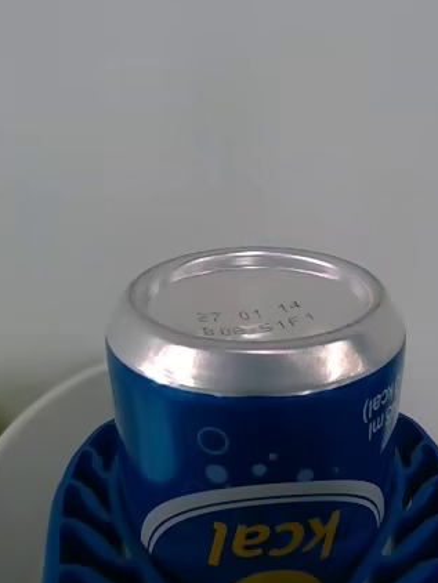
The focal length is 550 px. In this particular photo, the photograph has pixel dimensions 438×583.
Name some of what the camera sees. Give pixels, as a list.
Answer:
- blue can (257, 444)

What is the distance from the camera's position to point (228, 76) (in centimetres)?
25.9

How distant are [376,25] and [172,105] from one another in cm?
10.7

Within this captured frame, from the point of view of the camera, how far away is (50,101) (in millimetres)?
268

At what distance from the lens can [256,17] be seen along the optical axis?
24.1 centimetres

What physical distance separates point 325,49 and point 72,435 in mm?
276

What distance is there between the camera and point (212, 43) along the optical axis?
24.9 cm

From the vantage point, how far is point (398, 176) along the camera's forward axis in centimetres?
29.3

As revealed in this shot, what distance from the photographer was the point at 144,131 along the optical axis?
0.277m

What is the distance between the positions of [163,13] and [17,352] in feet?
0.808

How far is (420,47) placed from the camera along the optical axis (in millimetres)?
248

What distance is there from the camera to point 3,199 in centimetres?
30.2

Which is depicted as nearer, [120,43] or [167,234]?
[120,43]

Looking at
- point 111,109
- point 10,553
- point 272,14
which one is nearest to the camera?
point 272,14

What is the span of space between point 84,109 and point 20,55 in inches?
1.50

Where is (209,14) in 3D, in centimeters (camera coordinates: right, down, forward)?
(-0.5, -12.8, 24.1)

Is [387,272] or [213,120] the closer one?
[213,120]

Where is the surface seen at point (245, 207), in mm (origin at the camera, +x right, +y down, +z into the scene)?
(15, -48, 305)
